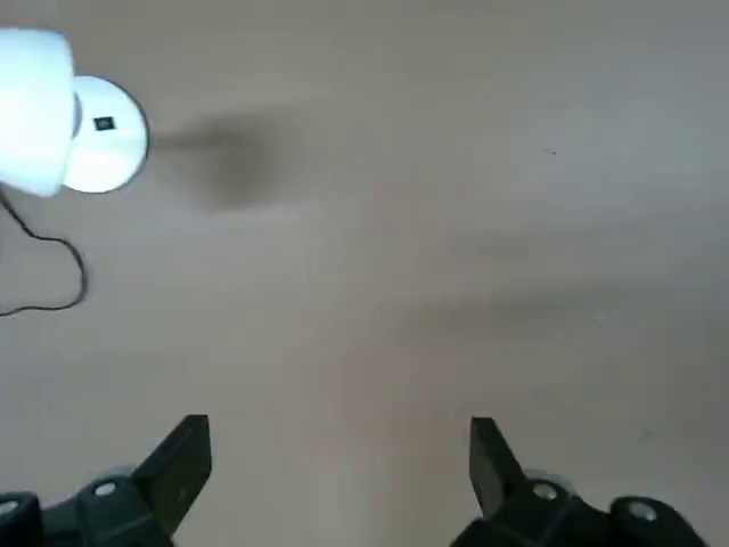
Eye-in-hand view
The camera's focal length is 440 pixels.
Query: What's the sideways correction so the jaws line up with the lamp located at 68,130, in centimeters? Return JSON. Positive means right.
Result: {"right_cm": -18.8}
